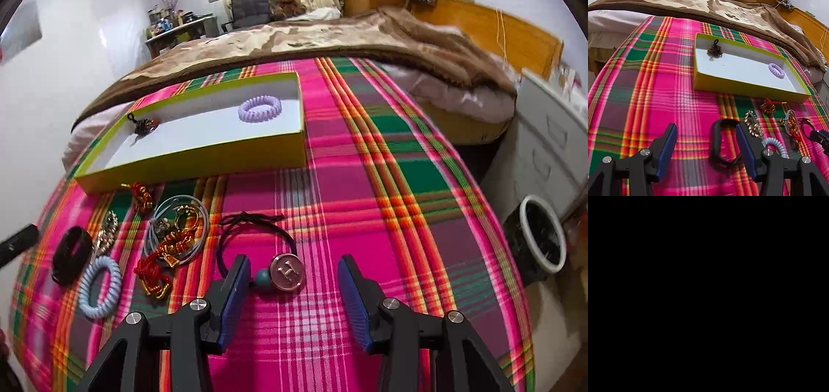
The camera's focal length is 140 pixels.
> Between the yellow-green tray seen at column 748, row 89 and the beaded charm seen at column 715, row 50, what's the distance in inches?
4.7 inches
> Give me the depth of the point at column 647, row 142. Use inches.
5.4 inches
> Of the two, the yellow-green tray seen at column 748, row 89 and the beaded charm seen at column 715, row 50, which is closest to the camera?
The yellow-green tray
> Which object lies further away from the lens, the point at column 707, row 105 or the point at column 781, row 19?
The point at column 781, row 19
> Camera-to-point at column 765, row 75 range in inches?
11.8 inches
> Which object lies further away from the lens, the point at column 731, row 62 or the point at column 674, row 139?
The point at column 731, row 62
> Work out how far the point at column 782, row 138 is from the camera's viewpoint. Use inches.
7.8 inches
